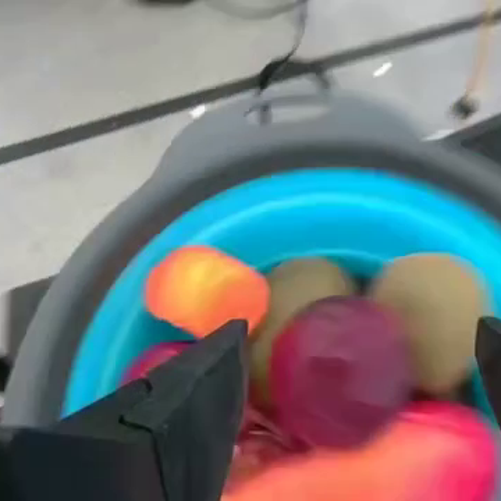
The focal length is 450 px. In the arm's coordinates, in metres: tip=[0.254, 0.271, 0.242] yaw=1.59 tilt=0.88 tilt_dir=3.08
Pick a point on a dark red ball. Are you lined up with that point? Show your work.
Dark red ball: pixel (337, 375)
Spot straight below the gripper: (347, 362)
Offset right in the picture ≈ -0.003 m
Offset up in the picture ≈ -0.003 m
Picture right, in the arm's axes = (cos(yaw), sin(yaw)) = (cos(1.59), sin(1.59)) = (-0.019, 1.000)
Picture up, in the arm's axes = (-sin(yaw), cos(yaw)) = (-1.000, -0.019)
Move = offset right · picture right + offset up · picture up = -0.003 · (-0.019, 1.000) + (-0.003) · (-1.000, -0.019) = (0.003, -0.003) m
Target = tip + move = (0.254, 0.271) + (0.003, -0.003) = (0.257, 0.268) m
Distance to move = √(0.003² + (-0.003)²) = 0.004 m
Lined up (within 0.02 m)? 0.004 < 0.02, so yes
